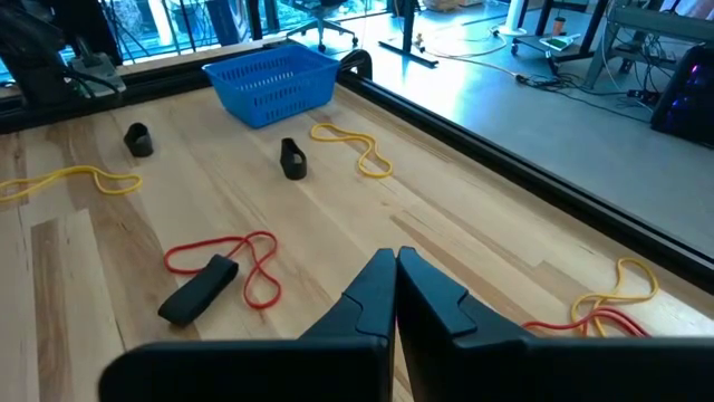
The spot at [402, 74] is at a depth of 114 in.
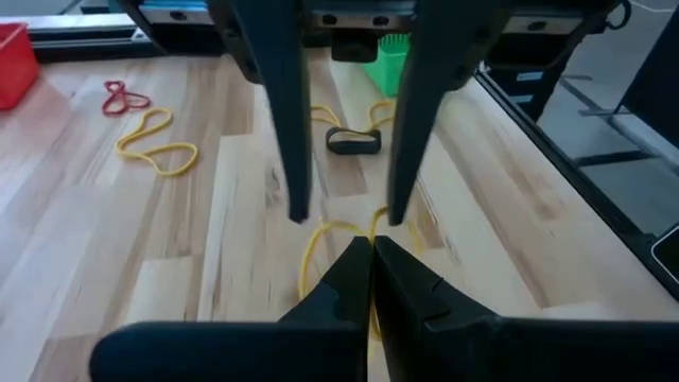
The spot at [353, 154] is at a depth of 13 in.
